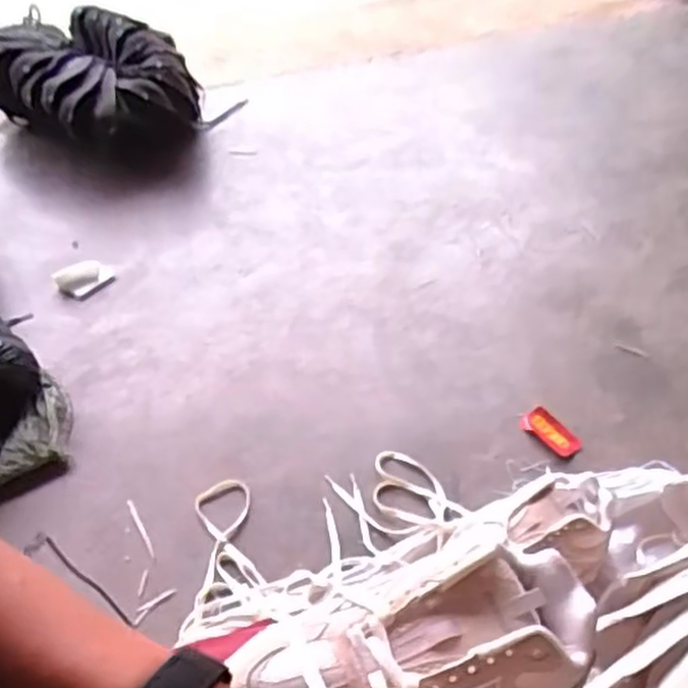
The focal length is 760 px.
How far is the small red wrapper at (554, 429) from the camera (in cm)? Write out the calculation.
Edge pixels: (525, 412), (576, 455)
Physical size: about 9.8 cm
Size in pixels = sqrt((576 - 525)^2 + (455 - 412)^2) = 67 px
Distance = focal length * physical size / size in pixels = 760 * 9.8 / 67 = 111.2 cm
